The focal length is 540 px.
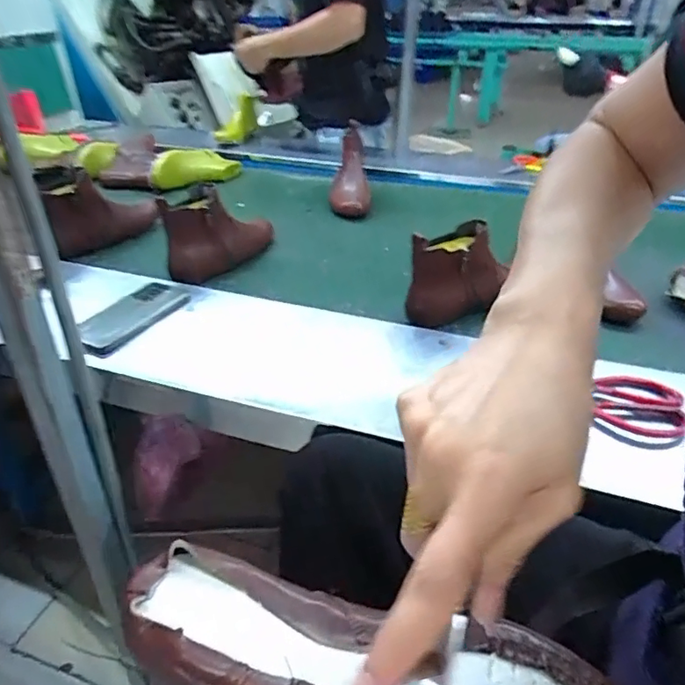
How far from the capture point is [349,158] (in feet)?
4.15

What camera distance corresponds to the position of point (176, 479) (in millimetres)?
1037

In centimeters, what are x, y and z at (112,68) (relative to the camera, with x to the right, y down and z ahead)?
(-91.9, -109.8, 216.2)

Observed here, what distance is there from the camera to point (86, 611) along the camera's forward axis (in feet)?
3.95

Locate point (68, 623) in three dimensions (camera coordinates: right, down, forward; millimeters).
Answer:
(-598, 614, 1182)

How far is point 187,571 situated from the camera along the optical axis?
295mm

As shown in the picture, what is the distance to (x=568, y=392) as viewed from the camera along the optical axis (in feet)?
0.72

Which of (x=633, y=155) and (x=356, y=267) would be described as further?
(x=356, y=267)

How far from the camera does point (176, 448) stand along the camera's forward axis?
3.313 ft

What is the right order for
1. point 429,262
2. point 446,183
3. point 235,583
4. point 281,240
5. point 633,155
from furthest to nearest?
point 446,183 → point 281,240 → point 429,262 → point 633,155 → point 235,583

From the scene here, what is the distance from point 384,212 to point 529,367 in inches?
42.64

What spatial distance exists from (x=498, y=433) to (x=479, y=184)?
4.173 feet

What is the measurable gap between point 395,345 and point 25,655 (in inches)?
41.29

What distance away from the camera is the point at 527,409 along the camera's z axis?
0.697 ft

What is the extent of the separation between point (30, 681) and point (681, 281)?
141.9 cm

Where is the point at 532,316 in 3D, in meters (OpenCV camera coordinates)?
(0.085, -0.012, 0.242)

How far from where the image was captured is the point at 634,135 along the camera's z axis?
332 mm

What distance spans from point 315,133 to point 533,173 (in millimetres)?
666

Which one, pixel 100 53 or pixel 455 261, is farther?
pixel 100 53

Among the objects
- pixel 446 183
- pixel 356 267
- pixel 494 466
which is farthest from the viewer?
pixel 446 183

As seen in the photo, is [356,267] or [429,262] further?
[356,267]

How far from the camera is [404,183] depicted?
4.706 feet

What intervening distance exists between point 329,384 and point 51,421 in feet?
1.19
